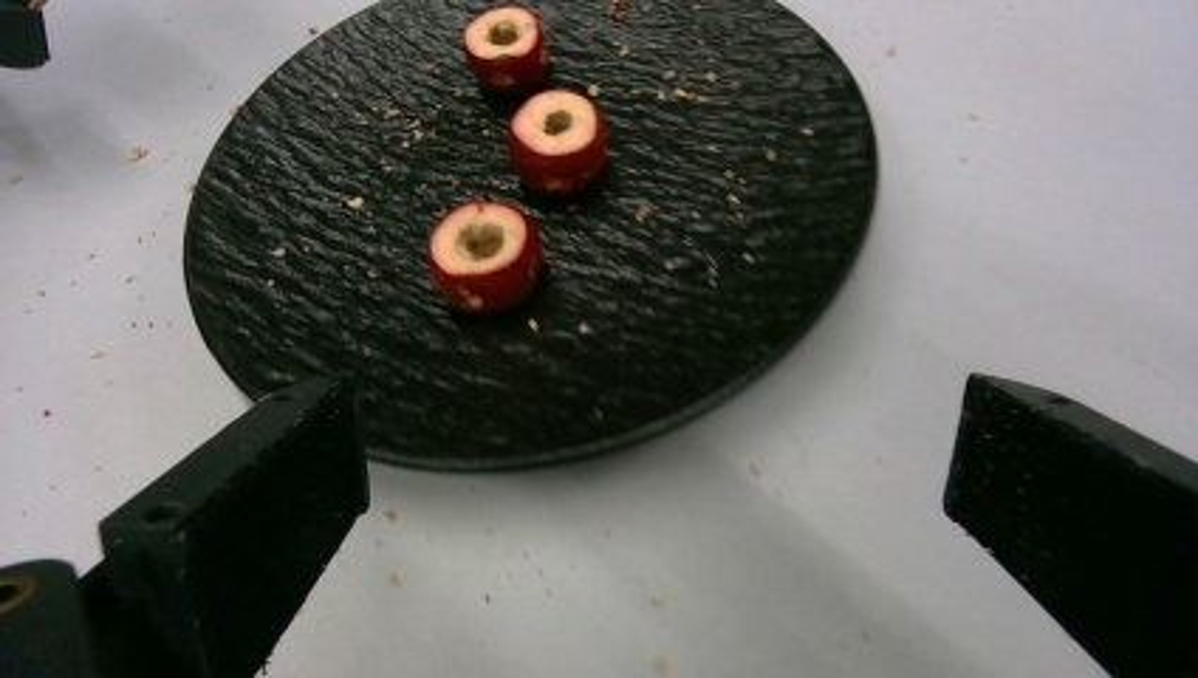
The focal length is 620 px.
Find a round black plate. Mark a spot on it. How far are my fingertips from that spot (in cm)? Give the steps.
Where the fingertips would meet: at (645, 374), depth ≈ 11.2 cm
Round black plate: at (702, 252), depth ≈ 17.3 cm
Ahead = object depth - fingertip depth = 17.3 - 11.2 = 6.1 cm
Right of the fingertips ≈ 2.1 cm
Down from the fingertips ≈ -3.1 cm
Distance = √(ahead² + right² + down²) = √(6.1² + 2.1² + (-3.1)²) = 7.2 cm
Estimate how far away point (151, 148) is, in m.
0.245
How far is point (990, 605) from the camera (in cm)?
13.2
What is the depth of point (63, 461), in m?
0.175
